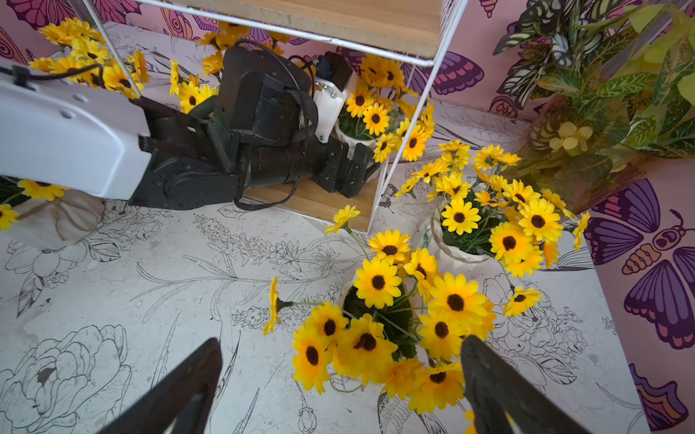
Input: I need to know if the spot at pixel (229,142) is closer than 10 centimeters to the camera. (yes/no)
Output: No
Input: I need to know if the spot at pixel (344,34) is closer than 14 centimeters to the camera. (yes/no)
Output: No
Input: I need to know if the spot at pixel (154,137) is closer than 9 centimeters to the camera. (yes/no)
Output: No
Input: I need to know if the spot at pixel (72,288) is closer than 50 centimeters to the camera. (yes/no)
Output: Yes
Input: I need to know if the spot at pixel (281,84) is closer than 41 centimeters to the camera. (yes/no)
Output: Yes
Input: I need to know if the spot at pixel (289,157) is closer than 40 centimeters to the camera. (yes/no)
Output: Yes
